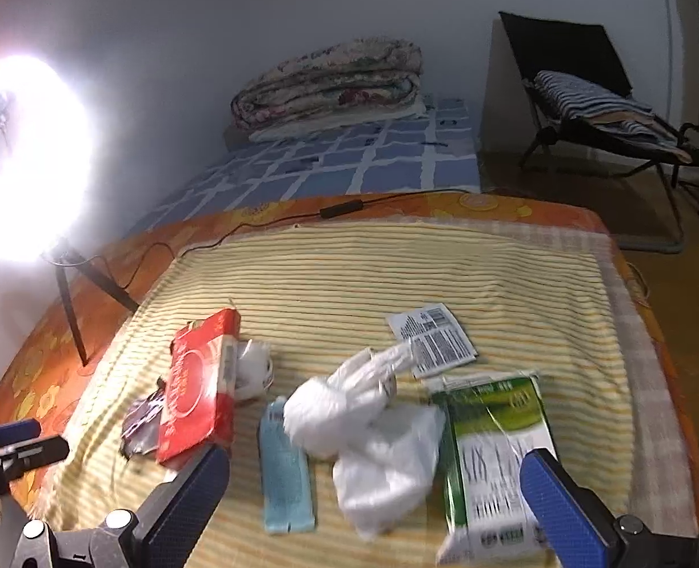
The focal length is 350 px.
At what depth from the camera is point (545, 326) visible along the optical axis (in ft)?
0.95

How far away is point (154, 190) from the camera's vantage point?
1064 mm

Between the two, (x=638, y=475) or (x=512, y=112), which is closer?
(x=638, y=475)

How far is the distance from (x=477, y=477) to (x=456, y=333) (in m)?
0.14

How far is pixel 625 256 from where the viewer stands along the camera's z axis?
0.83 m

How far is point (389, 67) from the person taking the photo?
3.463 feet

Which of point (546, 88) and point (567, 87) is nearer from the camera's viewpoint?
point (567, 87)

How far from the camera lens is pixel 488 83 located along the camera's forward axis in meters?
1.41

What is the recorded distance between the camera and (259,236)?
508mm

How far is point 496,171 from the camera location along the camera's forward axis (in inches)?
55.49

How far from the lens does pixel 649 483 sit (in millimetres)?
156

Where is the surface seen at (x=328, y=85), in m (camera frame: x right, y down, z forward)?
(-0.085, -0.742, 1.156)

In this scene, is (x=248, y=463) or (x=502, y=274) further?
(x=502, y=274)

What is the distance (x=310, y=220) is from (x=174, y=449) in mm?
408

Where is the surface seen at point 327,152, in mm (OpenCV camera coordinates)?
(-66, -384, 972)

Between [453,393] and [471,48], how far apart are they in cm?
170.3

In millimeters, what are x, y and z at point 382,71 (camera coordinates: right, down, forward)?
(100, -764, 1087)

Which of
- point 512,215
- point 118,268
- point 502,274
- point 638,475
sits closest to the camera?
point 638,475

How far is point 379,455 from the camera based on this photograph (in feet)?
0.65

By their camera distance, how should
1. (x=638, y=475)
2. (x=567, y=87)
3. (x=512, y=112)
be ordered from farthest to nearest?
(x=512, y=112)
(x=567, y=87)
(x=638, y=475)

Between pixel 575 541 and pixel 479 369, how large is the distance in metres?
0.22

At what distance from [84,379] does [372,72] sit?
3.993 feet

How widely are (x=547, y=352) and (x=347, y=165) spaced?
681 mm
